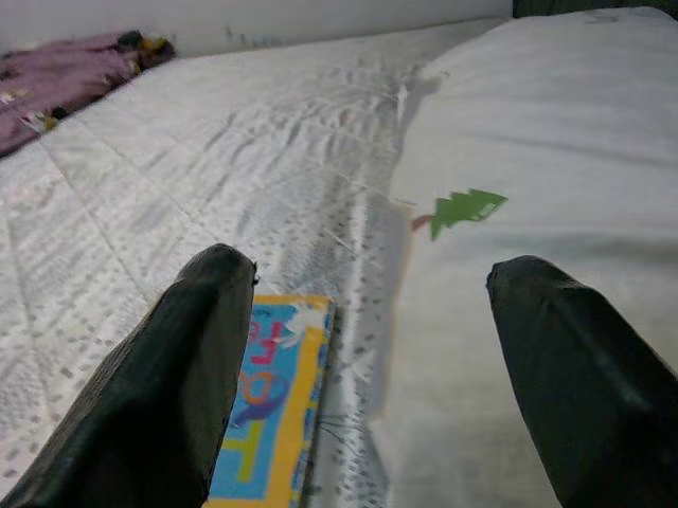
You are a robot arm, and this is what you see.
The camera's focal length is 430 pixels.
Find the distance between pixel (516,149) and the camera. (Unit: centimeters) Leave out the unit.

25.1

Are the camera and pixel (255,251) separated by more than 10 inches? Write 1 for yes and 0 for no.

1

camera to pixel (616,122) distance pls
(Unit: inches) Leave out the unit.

9.1

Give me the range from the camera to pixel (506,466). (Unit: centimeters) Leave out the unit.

18.0

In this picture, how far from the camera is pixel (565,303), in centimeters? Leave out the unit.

7.4

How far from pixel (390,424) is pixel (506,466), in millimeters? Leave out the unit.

59

